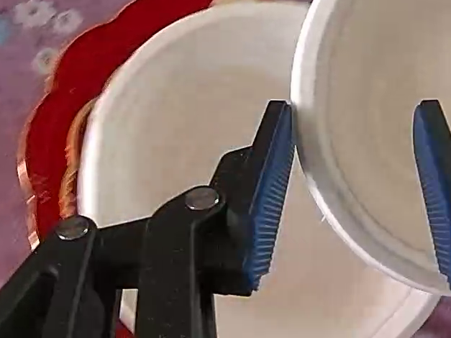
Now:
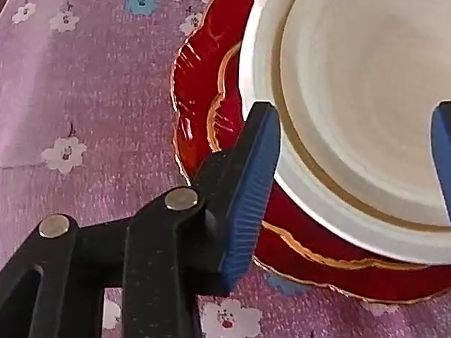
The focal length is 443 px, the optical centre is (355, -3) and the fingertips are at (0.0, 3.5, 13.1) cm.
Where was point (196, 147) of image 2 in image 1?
[46, 223]
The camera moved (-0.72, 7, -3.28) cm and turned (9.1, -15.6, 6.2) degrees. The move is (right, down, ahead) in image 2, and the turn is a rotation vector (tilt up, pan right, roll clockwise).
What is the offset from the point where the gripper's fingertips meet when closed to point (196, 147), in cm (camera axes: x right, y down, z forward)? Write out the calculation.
Same point in image 1: (46, 223)
Lens distortion: too large to triangulate
Estimated depth: about 18.0 cm
Right of the camera: about -7.1 cm
Down from the camera: about 6.7 cm
Offset = (right, down, depth) - fingertips = (-7.1, 6.7, 18.0) - (0.0, 3.5, 13.1) = (-7.1, 3.2, 4.9) cm
Between the fingers? no
